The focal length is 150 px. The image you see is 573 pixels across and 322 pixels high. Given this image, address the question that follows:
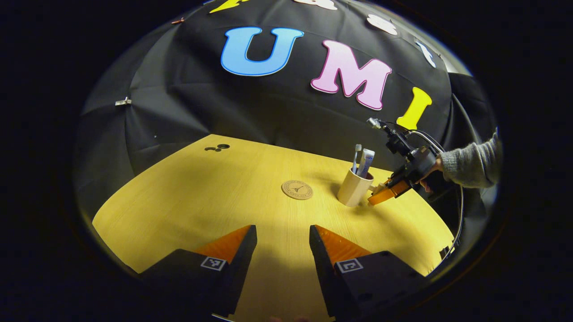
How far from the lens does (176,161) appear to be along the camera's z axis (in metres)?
0.363

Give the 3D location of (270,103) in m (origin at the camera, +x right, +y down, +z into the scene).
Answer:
(-0.067, -0.287, 0.541)

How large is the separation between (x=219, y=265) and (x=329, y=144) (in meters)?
0.668

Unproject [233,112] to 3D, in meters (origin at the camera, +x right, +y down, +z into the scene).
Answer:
(-0.234, -0.260, 0.560)

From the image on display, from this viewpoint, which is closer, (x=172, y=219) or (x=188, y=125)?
(x=172, y=219)

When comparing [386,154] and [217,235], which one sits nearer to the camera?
[217,235]

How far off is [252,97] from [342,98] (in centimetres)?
37.6

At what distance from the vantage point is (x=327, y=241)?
10.8 cm

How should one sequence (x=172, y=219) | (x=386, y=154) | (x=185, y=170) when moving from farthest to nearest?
(x=386, y=154)
(x=185, y=170)
(x=172, y=219)

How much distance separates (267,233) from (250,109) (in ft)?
1.755

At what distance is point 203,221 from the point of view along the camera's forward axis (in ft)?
0.723

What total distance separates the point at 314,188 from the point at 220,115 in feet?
1.738

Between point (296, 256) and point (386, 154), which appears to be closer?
point (296, 256)

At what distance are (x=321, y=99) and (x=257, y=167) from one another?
0.400 meters

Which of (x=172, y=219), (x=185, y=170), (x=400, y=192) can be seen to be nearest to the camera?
(x=172, y=219)

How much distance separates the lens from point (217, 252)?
8.4cm

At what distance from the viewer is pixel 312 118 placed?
0.581m

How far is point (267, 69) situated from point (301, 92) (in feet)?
0.573

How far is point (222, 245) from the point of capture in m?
0.095

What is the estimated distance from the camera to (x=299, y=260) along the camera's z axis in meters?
0.198

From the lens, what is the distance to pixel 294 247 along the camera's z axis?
0.748 ft

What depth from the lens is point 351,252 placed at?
0.086 metres

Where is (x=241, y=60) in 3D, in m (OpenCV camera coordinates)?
(-0.176, -0.461, 0.400)
